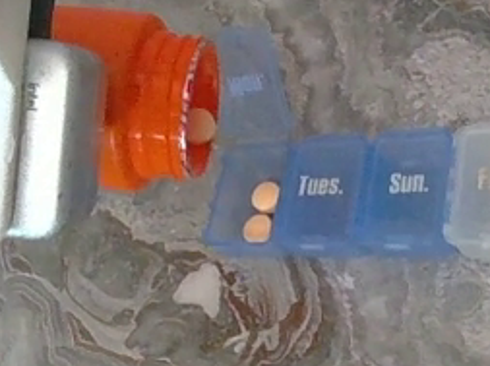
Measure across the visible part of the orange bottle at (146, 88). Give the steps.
True span ≈ 5.2 cm
Endpoints: (126, 10), (169, 179)
Span in the image = √((169 − 126)² + (179 − 10)²) = 174 px
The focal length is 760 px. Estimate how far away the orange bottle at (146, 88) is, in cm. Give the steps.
Distance from the camera = focal length × true span / span in the image = 760 × 5.2 / 174 = 22.7 cm
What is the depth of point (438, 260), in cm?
24.0
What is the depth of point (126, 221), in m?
0.30
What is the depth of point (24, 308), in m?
0.30
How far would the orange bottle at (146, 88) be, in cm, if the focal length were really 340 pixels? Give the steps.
Distance from the camera = focal length × true span / span in the image = 340 × 5.2 / 174 = 10.2 cm
